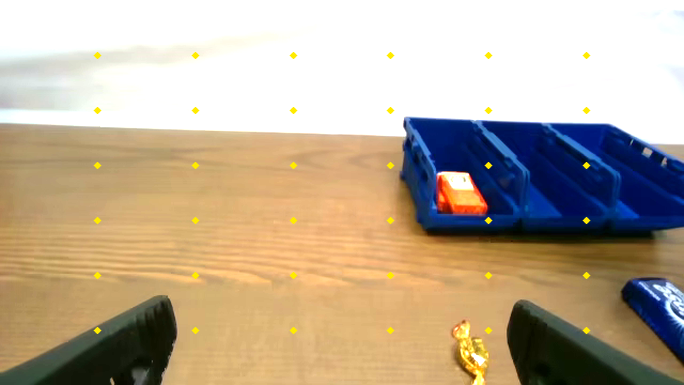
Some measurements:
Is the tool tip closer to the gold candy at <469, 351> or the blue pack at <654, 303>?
The gold candy.
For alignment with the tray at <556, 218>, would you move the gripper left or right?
Right.
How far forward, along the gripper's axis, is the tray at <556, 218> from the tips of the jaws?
26.3 cm.
